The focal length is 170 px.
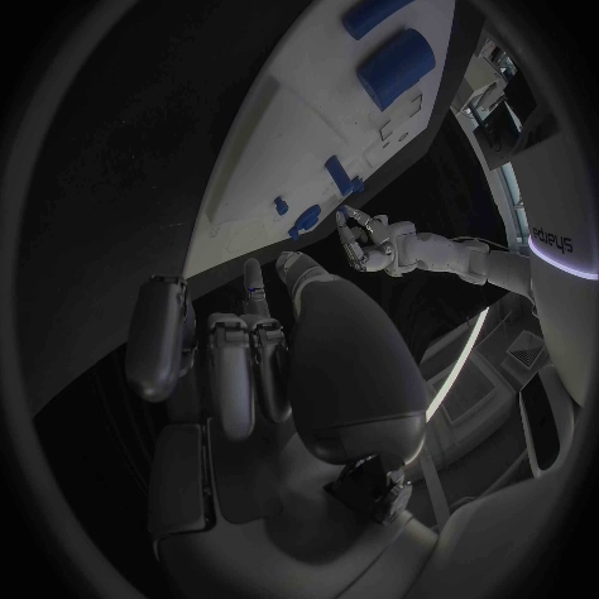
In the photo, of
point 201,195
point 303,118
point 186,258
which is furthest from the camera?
point 186,258

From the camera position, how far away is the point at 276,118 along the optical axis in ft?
0.268

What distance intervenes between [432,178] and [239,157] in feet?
4.246

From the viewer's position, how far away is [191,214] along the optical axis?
0.423ft

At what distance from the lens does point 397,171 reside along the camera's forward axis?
487mm

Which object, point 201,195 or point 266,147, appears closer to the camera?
point 266,147

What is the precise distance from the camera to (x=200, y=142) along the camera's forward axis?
80 millimetres

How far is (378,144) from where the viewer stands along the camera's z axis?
211mm

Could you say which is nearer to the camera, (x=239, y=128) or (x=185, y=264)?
(x=239, y=128)

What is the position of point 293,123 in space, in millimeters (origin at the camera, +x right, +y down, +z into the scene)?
(-3, -99, 94)

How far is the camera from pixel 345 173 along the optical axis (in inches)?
6.60

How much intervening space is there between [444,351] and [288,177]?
124.44 inches

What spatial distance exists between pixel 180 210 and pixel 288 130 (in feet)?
0.335

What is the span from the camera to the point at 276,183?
0.149 metres

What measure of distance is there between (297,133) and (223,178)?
0.063m

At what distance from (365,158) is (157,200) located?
0.299 meters

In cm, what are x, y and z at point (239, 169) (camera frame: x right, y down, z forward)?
(-4.2, -7.4, 10.2)

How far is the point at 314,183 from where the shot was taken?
20.7cm

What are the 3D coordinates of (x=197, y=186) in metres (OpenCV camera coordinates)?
(-0.081, -0.073, 0.110)

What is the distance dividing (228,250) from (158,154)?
0.169 metres

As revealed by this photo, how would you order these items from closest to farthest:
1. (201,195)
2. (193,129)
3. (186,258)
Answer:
(193,129) → (201,195) → (186,258)

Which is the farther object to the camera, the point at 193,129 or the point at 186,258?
the point at 186,258

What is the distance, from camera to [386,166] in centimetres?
36.5
